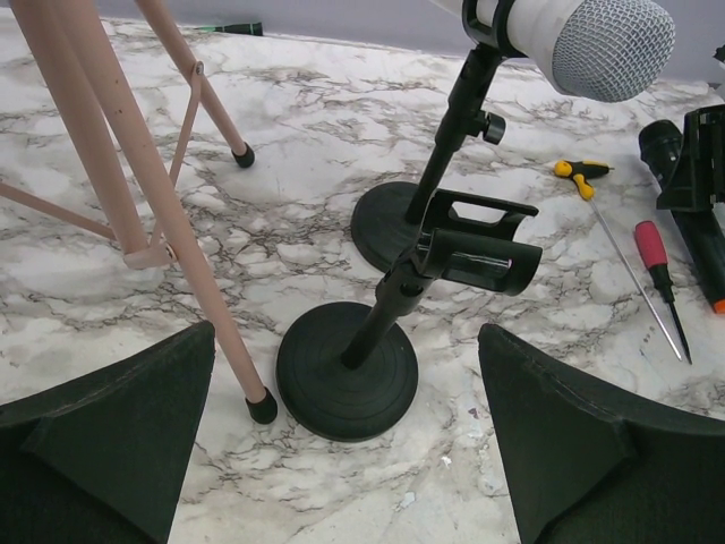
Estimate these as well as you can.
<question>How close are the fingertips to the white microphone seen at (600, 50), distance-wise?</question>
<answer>0.162 m away.</answer>
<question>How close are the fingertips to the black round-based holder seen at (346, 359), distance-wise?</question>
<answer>0.187 m away.</answer>
